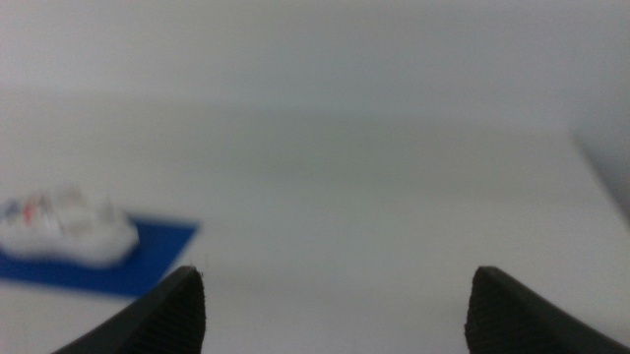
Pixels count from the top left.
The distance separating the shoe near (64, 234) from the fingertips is 32.0 centimeters.
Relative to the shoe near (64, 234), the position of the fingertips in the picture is lower.
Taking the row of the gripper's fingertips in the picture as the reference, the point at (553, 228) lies above it.
